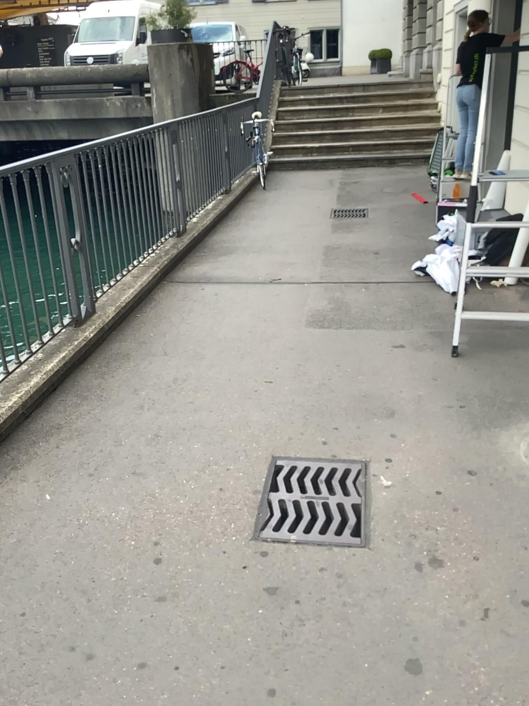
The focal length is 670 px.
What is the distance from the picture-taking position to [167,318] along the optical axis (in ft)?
14.7

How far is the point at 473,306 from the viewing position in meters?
4.12

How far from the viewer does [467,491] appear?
8.50 ft

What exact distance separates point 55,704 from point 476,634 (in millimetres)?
1159

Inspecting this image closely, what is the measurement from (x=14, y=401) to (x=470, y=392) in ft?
7.15

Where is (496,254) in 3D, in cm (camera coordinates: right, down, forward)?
(128, -54, 374)

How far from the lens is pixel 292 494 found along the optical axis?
2.64 meters

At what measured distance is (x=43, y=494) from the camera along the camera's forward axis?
2.65 metres

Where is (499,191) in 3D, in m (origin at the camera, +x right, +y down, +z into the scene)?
(1.28, -0.88, 3.69)

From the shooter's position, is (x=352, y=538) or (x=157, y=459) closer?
(x=352, y=538)

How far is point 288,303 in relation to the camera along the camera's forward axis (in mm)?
4660

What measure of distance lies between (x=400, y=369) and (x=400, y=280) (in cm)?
154

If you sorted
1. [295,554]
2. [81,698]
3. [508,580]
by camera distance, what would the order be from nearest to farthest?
[81,698] → [508,580] → [295,554]

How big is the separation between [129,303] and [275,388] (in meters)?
1.76

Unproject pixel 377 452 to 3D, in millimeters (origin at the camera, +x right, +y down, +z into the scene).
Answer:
(479, 421, 2883)

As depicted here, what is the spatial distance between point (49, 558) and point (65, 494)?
0.37 meters

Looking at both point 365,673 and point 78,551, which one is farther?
point 78,551

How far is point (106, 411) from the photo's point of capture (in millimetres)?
3286

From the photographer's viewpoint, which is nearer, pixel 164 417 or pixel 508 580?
pixel 508 580

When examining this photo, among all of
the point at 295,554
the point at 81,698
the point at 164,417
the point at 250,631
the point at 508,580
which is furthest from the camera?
the point at 164,417

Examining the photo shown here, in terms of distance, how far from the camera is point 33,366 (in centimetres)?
342

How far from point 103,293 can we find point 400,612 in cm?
312

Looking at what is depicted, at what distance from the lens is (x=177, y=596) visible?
2134 mm
